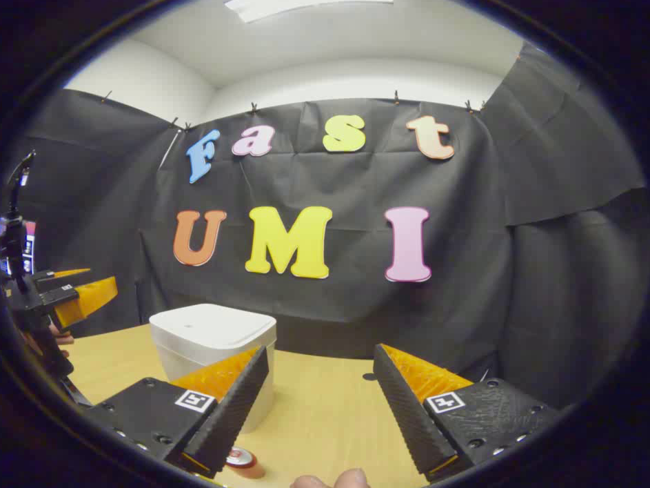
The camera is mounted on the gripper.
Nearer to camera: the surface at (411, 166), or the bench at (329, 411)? bench at (329, 411)
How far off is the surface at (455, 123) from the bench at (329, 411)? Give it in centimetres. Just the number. 133.7
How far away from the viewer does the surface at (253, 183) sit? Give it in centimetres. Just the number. 93.4
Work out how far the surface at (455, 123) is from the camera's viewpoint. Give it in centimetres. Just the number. 74.9
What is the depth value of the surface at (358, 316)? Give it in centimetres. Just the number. 75.4
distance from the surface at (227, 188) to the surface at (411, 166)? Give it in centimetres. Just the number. 84.7
